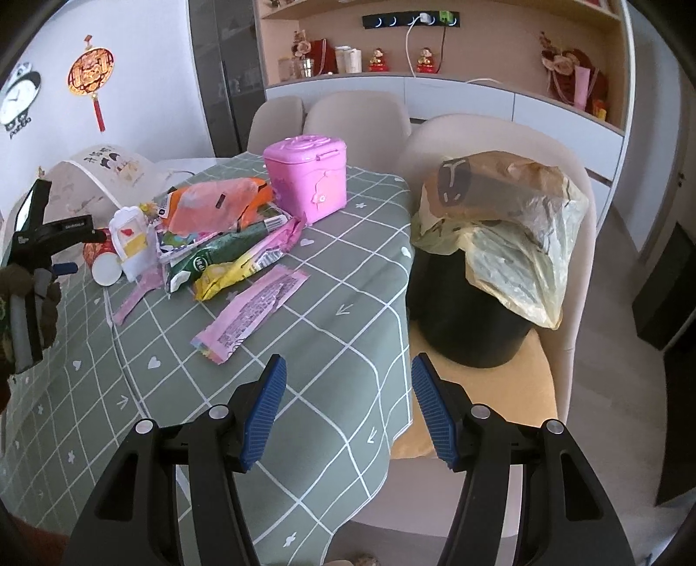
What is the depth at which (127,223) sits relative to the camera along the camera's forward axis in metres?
0.274

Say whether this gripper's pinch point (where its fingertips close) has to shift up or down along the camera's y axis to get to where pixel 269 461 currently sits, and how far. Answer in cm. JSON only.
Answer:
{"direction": "down", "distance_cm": 6.2}

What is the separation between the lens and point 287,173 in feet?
0.867

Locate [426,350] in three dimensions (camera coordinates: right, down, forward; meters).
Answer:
(0.121, 0.089, 0.399)

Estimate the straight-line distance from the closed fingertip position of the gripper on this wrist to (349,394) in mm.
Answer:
46

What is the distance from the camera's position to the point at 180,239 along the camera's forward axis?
23.6 centimetres

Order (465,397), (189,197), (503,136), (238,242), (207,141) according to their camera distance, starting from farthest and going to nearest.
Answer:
1. (207,141)
2. (503,136)
3. (238,242)
4. (189,197)
5. (465,397)

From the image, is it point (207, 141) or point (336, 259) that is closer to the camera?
point (336, 259)

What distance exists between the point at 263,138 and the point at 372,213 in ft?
3.543

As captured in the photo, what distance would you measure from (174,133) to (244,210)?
82.85 inches

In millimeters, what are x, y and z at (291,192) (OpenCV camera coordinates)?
(-63, -111, 281)

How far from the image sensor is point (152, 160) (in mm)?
1456

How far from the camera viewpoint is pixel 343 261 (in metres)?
0.261

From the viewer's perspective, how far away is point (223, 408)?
75mm

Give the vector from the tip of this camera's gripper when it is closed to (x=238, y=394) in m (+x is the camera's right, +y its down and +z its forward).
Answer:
(-0.040, 0.000, -0.043)

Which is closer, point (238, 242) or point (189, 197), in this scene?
point (189, 197)

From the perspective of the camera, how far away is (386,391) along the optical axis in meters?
0.193

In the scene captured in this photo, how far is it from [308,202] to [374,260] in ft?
0.340

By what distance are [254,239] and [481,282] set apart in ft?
0.797

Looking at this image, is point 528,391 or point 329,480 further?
point 528,391

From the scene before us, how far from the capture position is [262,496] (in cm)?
11.2

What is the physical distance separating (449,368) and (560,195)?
0.286 metres

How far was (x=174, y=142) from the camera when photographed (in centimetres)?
153.5

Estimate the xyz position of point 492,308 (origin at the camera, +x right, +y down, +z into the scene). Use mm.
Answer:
(178, 20, 297)

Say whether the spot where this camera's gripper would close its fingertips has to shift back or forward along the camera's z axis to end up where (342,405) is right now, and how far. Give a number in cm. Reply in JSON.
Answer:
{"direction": "forward", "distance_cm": 3.1}

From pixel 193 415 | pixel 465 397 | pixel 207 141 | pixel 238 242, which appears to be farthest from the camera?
pixel 207 141

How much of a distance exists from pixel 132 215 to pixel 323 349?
13.03 inches
